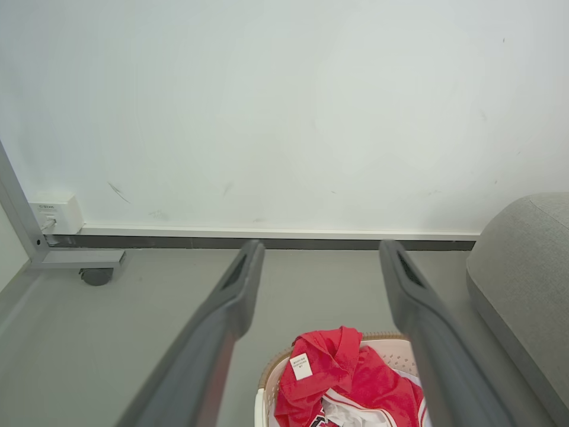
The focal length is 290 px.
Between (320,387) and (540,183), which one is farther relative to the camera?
(540,183)

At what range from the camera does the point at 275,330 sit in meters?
0.631

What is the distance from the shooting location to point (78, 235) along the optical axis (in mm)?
796

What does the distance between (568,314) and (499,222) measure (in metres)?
0.228

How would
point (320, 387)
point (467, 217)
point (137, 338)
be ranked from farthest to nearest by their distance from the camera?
point (467, 217) → point (137, 338) → point (320, 387)

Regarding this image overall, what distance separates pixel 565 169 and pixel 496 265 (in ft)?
1.618

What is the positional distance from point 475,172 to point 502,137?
4.31 inches

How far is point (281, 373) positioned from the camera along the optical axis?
420mm

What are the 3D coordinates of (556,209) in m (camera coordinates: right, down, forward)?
(0.519, -0.009, 0.489)

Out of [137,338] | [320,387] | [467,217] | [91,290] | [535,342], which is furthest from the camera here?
[467,217]

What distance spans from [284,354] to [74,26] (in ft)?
2.305

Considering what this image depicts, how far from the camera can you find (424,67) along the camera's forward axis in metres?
0.624

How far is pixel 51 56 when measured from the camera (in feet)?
1.968

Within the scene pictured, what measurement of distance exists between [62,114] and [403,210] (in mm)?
861

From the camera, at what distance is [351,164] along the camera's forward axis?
2.424 ft

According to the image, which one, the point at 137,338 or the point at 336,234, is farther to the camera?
the point at 336,234

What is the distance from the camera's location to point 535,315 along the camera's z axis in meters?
0.465

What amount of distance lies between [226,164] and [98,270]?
1.259 feet

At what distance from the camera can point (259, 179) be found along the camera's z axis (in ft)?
2.468

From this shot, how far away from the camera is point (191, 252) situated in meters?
0.837

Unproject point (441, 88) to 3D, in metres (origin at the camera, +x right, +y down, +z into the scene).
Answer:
(0.368, -0.293, 0.646)

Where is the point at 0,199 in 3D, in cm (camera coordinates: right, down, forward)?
(-54.2, -2.6, 58.5)

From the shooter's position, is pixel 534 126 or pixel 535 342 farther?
pixel 534 126
